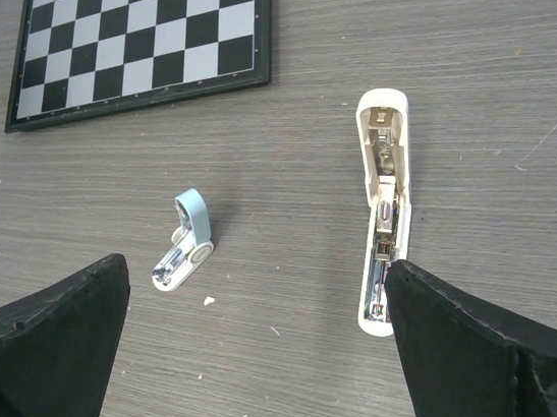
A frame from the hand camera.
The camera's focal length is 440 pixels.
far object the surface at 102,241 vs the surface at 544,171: the surface at 102,241
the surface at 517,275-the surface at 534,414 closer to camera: the surface at 534,414
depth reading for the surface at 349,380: 12.7in
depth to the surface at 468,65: 13.7in
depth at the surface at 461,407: 3.7in
